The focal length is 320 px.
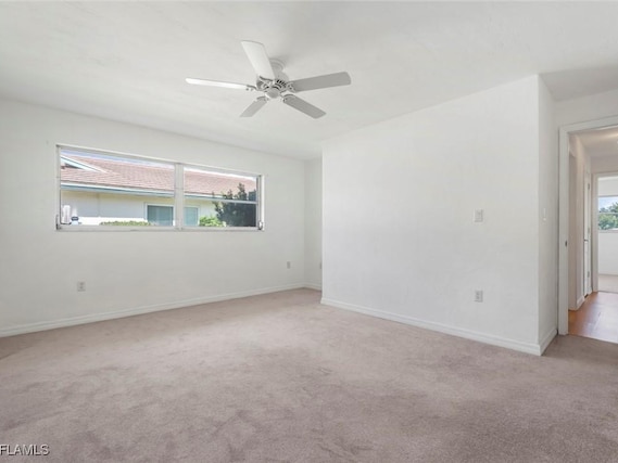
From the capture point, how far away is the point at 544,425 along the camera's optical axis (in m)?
1.82

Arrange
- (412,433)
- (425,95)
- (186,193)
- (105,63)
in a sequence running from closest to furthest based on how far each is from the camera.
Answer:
(412,433)
(105,63)
(425,95)
(186,193)

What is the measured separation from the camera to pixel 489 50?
2.45 m

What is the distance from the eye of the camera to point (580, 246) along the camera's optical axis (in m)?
4.68

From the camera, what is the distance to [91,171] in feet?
13.9

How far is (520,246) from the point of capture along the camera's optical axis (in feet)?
9.68

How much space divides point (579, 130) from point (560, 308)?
1.92 meters

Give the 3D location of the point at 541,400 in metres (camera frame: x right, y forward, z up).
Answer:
(1.54, 2.08, -1.12)

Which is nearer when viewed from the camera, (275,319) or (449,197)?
(449,197)

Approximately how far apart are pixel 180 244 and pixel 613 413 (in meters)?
4.91

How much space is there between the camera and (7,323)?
3619 millimetres

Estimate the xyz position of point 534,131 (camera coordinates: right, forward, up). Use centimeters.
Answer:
(205, 285, 91)

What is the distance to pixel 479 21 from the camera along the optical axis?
6.92ft

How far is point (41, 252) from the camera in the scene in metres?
3.82

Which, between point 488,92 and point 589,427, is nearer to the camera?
point 589,427

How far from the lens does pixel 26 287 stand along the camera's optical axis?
147 inches

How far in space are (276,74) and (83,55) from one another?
156 centimetres

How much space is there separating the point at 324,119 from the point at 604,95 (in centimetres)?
293

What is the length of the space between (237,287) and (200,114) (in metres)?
2.84

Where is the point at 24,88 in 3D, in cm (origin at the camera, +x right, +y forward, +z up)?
(-280, 331, 142)

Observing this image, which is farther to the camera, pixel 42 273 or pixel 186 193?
pixel 186 193

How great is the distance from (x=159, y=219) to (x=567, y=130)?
524cm

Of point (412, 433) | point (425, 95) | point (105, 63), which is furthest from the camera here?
point (425, 95)
